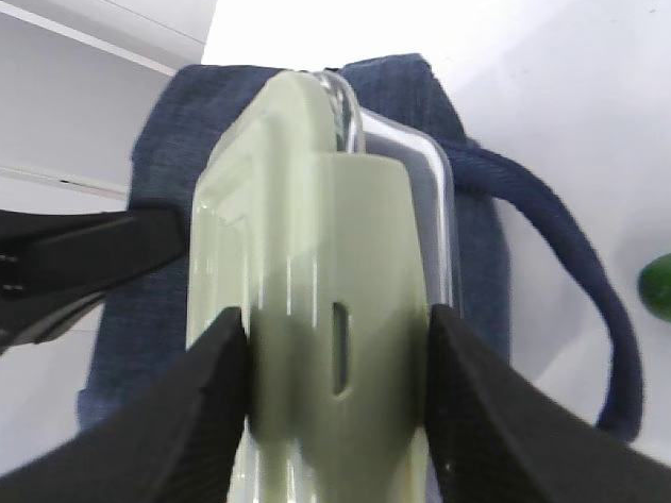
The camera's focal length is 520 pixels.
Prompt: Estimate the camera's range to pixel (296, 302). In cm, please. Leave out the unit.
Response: 9.8

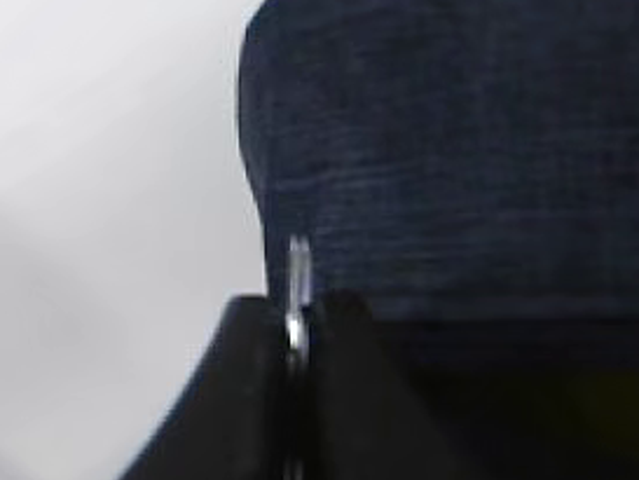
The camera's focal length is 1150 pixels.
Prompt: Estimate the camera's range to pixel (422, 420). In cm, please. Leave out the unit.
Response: 9.3

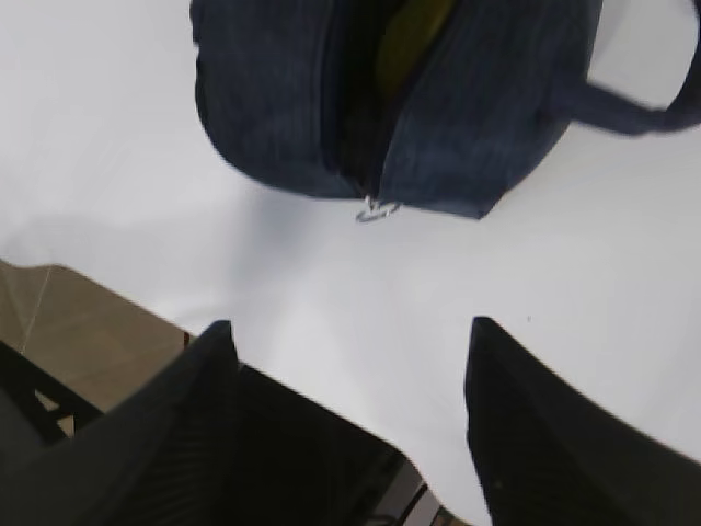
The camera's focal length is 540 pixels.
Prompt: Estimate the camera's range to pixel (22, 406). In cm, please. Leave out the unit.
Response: 49.2

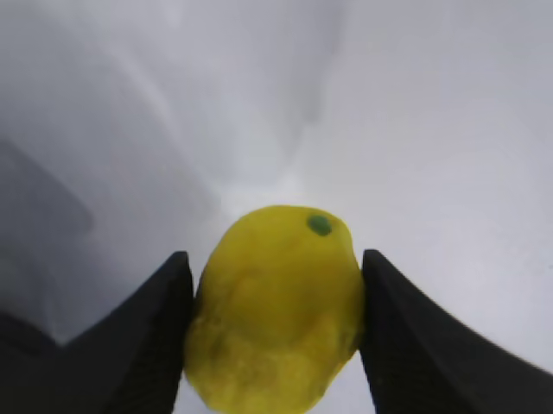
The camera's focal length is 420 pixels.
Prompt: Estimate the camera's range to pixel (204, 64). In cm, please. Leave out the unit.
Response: 16.7

